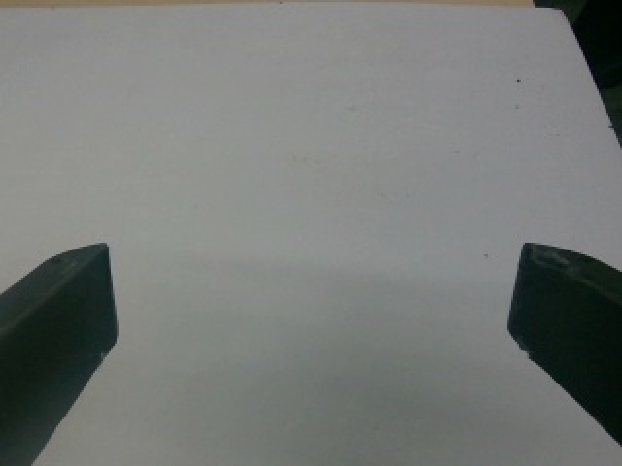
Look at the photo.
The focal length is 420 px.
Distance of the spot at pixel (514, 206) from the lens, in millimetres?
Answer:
208 mm from the camera.
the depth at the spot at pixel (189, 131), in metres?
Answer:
Looks like 0.245 m.
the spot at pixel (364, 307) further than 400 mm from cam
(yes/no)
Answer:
No
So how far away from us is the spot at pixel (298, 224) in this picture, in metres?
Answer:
Somewhere near 0.205 m.
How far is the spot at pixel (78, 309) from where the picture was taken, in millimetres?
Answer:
Maybe 74 mm.
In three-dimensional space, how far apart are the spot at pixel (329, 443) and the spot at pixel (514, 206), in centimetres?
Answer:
I get 13.7 cm.
